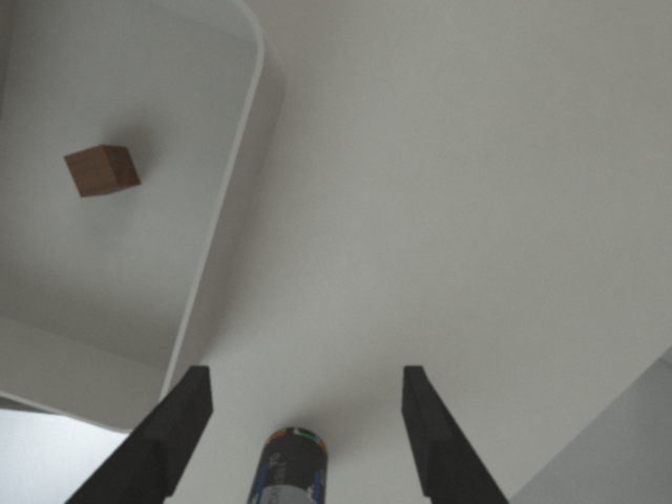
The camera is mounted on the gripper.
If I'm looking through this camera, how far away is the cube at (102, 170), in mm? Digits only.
222
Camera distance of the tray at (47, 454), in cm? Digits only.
30
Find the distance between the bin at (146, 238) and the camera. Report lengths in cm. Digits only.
26
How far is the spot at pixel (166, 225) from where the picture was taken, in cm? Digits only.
25
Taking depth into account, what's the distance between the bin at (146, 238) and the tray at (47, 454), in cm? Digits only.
21
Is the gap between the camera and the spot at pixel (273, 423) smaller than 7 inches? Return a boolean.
false
